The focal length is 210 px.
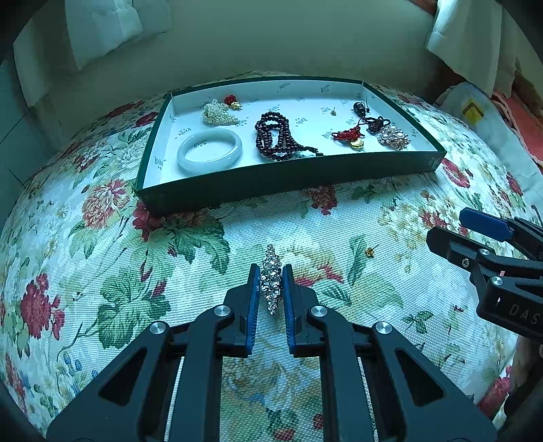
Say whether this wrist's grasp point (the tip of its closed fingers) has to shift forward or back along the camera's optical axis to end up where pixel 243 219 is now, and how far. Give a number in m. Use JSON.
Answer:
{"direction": "forward", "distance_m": 0.031}

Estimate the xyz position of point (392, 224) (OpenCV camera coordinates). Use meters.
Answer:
(0.106, 0.004, 0.161)

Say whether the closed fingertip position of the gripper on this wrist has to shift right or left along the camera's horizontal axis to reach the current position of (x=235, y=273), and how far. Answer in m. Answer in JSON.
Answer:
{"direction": "left", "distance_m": 0.024}

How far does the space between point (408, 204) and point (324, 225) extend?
9.8 cm

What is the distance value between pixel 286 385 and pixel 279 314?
4.7 cm

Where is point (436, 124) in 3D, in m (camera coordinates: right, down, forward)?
(0.350, -0.201, 0.306)

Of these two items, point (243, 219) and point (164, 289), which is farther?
point (243, 219)

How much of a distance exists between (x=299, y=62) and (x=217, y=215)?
515 millimetres

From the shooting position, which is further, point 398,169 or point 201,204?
point 398,169

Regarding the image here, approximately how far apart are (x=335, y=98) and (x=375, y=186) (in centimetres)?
21.0

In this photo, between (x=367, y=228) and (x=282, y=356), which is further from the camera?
(x=367, y=228)

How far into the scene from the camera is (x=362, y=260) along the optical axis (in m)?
0.142

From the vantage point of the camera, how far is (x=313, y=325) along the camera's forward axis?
75mm

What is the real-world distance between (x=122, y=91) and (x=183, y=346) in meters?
0.597

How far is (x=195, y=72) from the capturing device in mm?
400

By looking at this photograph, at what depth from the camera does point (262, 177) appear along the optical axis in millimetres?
155

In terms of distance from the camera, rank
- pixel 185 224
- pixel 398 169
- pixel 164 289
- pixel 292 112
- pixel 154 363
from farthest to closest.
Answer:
pixel 292 112 → pixel 398 169 → pixel 185 224 → pixel 164 289 → pixel 154 363

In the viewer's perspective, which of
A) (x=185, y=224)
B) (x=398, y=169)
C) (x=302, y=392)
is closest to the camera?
(x=302, y=392)

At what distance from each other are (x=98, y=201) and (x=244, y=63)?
0.465m

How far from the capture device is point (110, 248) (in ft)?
0.466

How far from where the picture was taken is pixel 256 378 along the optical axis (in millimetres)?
97

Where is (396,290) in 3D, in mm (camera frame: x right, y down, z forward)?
(92, 52, 128)

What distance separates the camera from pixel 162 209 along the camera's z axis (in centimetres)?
15.5

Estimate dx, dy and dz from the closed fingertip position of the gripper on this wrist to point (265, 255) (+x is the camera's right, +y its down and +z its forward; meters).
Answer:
(-0.003, -0.011, 0.004)

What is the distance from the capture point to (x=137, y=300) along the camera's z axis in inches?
4.72

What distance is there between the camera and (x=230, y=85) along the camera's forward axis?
0.263 metres

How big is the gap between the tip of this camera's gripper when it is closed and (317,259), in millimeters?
36
